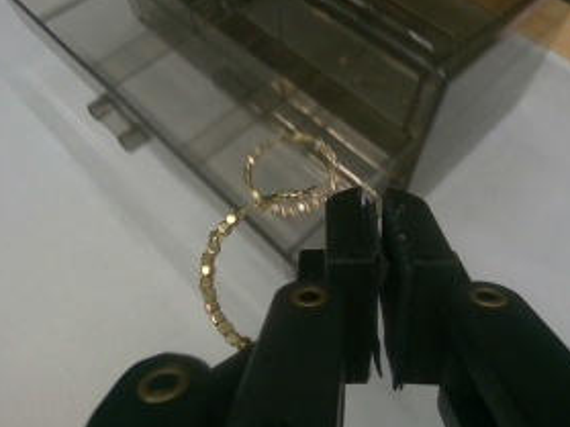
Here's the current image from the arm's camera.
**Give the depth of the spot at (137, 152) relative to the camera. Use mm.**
approximately 263 mm

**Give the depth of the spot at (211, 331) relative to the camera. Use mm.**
approximately 211 mm

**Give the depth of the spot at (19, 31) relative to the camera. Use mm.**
approximately 317 mm

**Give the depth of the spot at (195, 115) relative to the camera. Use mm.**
approximately 275 mm

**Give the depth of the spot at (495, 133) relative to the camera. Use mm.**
approximately 263 mm

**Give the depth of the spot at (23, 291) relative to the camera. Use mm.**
approximately 224 mm

